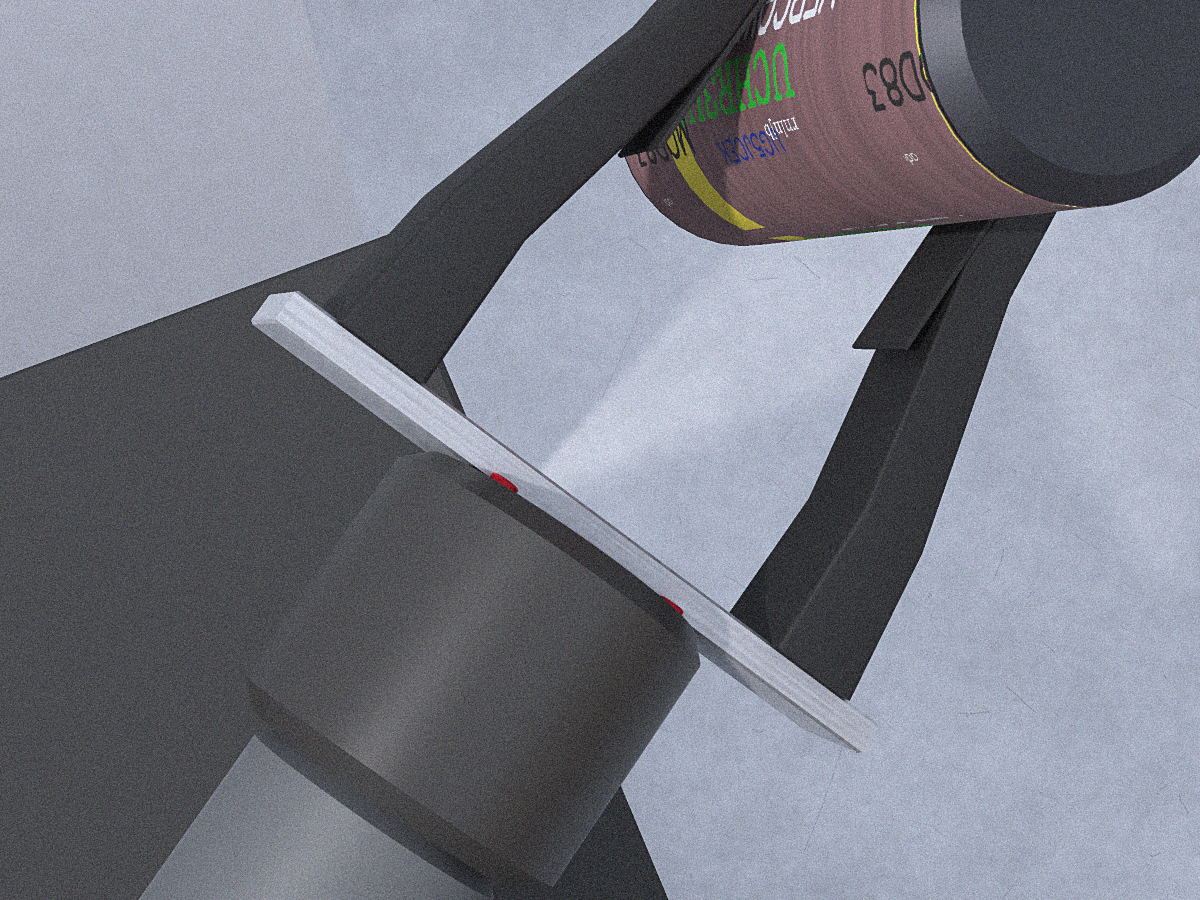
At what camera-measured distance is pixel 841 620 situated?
0.34 meters

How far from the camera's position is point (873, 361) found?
358mm

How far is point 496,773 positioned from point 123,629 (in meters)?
0.20

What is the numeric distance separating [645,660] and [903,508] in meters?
0.06

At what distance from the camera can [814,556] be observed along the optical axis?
341mm

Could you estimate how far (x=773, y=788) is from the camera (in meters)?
1.18

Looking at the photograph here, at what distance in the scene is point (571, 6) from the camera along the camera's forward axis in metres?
1.36

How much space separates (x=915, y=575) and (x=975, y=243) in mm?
893

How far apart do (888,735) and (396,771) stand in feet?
3.02

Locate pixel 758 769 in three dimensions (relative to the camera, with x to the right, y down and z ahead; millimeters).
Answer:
(92, 185, 1180)

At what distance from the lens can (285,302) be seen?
0.31 meters

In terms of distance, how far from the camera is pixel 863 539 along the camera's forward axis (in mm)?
336

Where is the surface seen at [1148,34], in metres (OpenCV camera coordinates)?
(0.077, -0.058, 0.285)

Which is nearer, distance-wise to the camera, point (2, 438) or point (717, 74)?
point (717, 74)

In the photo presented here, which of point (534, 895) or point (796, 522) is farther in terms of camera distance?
point (534, 895)

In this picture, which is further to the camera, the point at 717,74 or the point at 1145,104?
the point at 717,74

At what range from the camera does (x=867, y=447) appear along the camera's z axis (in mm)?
345

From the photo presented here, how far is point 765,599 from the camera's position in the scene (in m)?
0.35

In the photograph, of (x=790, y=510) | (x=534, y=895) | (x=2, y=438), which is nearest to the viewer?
(x=534, y=895)

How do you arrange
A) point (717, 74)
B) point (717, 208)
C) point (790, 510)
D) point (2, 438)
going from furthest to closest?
point (790, 510)
point (2, 438)
point (717, 208)
point (717, 74)

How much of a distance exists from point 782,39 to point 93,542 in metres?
0.24

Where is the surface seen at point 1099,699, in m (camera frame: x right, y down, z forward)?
(0.292, 0.146, 1.192)

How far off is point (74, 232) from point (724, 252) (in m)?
0.64
